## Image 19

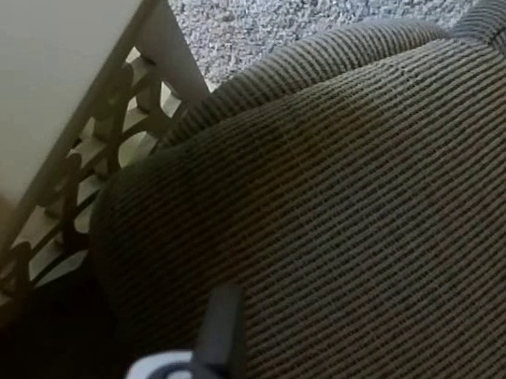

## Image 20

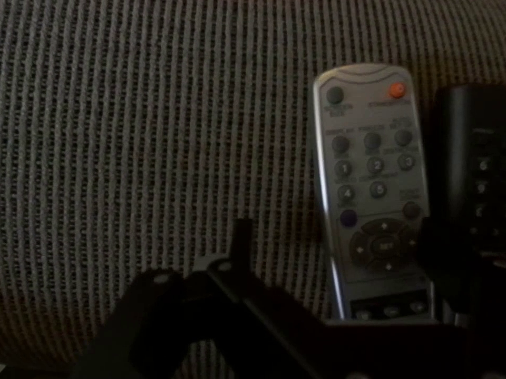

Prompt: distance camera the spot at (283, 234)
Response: 18.6 cm

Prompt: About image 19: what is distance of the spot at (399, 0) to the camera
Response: 104.7 cm

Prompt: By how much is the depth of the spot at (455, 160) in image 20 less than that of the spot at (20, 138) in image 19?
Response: 13.7 cm

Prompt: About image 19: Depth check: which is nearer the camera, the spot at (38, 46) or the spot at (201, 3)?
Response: the spot at (38, 46)

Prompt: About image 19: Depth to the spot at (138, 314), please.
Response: 41.0 cm

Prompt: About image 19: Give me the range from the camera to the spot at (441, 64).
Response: 42.9 cm

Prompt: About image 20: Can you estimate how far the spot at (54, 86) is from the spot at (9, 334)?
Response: 12.7 cm

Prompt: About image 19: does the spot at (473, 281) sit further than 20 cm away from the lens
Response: yes

